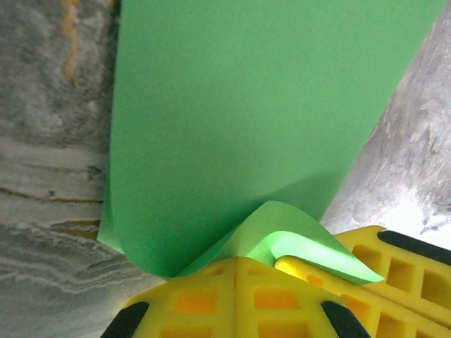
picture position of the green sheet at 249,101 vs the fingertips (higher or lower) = higher
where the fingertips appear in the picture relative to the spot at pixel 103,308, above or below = above
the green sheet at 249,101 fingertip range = 60 millimeters
